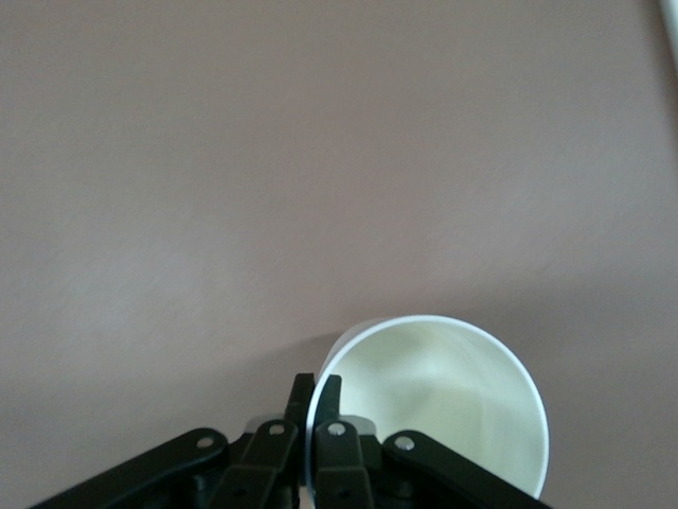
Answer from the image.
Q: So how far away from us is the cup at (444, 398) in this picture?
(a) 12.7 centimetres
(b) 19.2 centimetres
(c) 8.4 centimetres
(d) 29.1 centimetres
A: (b)
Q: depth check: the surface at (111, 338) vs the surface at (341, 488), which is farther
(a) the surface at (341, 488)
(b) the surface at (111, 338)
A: (b)
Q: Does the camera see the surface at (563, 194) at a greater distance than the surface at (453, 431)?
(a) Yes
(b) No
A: (a)
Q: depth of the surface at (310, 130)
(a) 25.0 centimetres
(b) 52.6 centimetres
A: (a)
